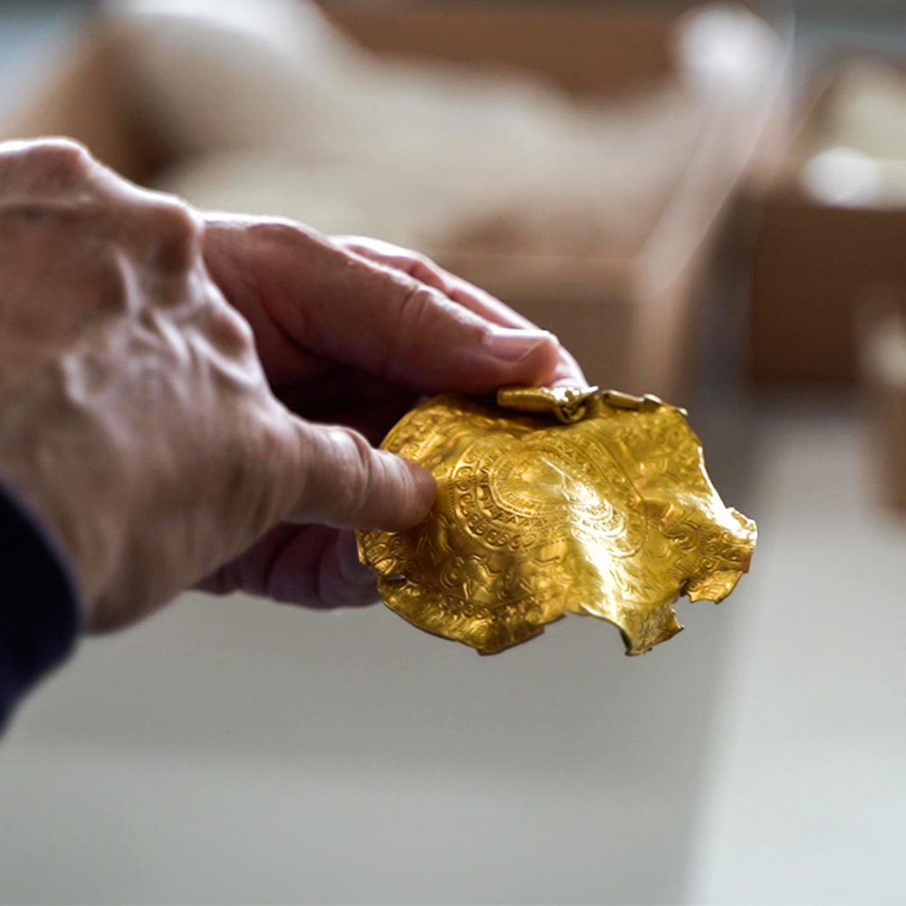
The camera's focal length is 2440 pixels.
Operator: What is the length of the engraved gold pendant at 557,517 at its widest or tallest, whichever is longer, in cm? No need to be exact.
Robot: I'd guess 8 cm.
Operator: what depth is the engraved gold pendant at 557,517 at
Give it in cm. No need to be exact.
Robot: The camera is 51 cm from the engraved gold pendant at 557,517.
